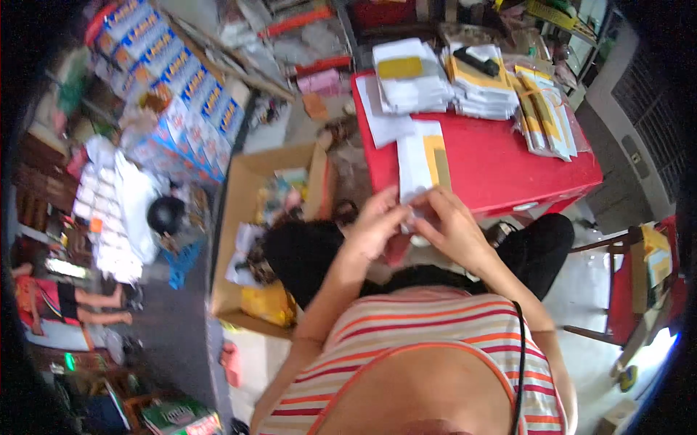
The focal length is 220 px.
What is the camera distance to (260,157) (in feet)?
3.728

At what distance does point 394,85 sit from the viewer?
15.14 inches

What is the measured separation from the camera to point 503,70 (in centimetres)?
33.0

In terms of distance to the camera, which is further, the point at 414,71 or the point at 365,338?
the point at 414,71

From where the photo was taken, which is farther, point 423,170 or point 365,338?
point 423,170

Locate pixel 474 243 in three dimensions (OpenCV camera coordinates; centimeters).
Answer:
(15.9, 2.5, 25.7)

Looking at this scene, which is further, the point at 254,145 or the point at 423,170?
the point at 254,145

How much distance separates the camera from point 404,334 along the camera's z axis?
0.663 feet

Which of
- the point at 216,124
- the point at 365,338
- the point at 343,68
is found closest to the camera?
the point at 365,338

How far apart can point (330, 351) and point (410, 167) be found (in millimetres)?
315

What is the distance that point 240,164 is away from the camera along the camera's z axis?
1.152m

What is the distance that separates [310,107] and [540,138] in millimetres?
1088

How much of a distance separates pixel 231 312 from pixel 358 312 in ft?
2.970

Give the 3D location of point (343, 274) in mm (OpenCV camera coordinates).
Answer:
(-12, 75, 329)

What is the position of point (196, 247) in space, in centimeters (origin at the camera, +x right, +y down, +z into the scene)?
(-77.7, 12.0, 92.4)

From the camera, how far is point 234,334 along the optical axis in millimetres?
955

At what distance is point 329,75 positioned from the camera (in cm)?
112.2

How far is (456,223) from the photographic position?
262 mm

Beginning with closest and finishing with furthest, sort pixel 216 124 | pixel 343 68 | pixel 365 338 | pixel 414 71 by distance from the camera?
pixel 365 338 < pixel 414 71 < pixel 216 124 < pixel 343 68

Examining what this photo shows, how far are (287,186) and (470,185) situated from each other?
2.663 ft

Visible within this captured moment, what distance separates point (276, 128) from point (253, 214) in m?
0.518

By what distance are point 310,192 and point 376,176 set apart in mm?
387

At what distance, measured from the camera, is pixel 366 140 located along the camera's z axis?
43.5 cm
